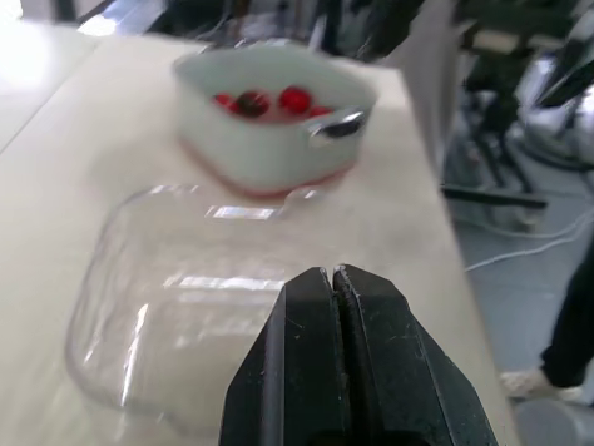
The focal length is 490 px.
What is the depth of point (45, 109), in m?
0.483
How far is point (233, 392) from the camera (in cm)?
6.6
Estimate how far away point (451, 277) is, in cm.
37.4
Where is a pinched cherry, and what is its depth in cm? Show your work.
Position in the image: (293, 100)
Edges: (280, 92), (310, 107)
Apparent size = sqrt((310 - 280)^2 + (107 - 92)^2) = 34 px
Actual size ≈ 3.1 cm
Depth = focal length * actual size / apparent size = 490 * 3.1 / 34 = 44.7 cm
